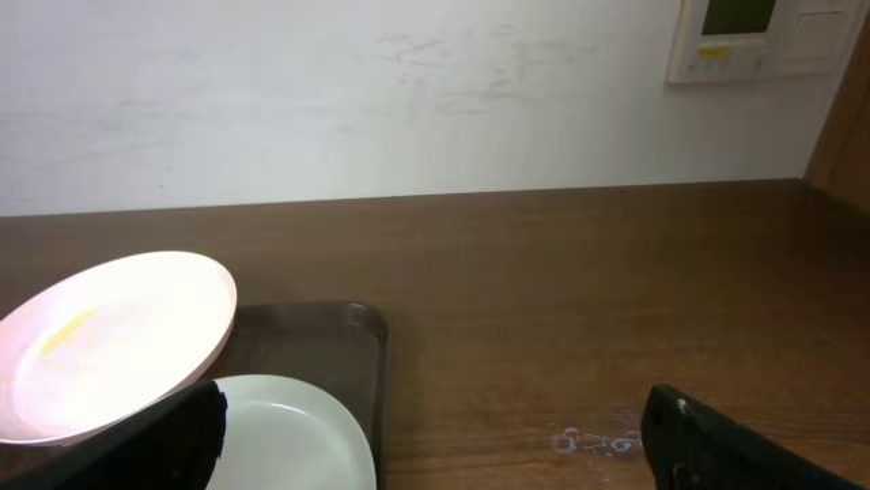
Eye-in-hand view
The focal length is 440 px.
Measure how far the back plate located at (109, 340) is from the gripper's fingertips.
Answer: About 15.4in
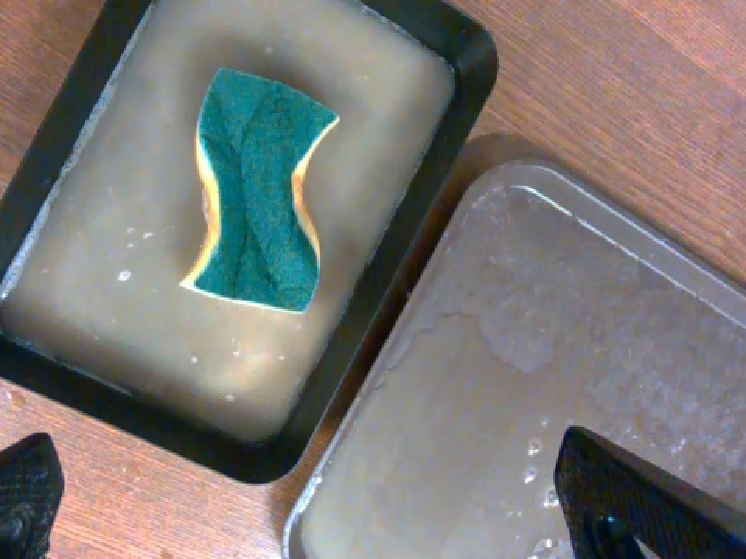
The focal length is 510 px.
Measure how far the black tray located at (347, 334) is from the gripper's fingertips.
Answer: About 7.7in
